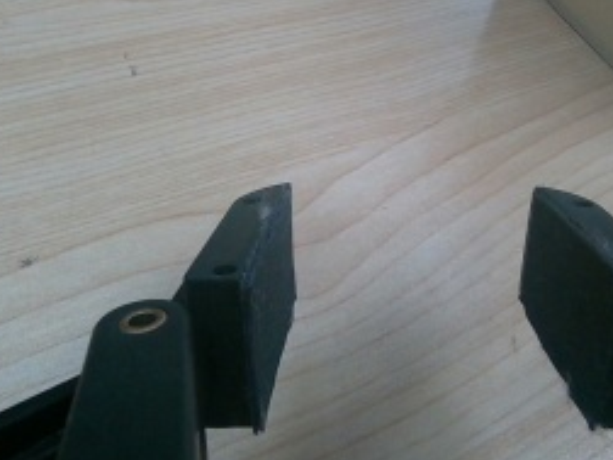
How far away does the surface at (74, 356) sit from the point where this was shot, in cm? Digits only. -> 12.6
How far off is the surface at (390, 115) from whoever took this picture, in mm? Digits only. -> 165
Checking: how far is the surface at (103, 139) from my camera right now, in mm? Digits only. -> 159
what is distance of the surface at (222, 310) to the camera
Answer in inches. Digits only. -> 2.9
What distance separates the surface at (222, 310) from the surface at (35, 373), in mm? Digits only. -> 72
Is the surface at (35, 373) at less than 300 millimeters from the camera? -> Yes
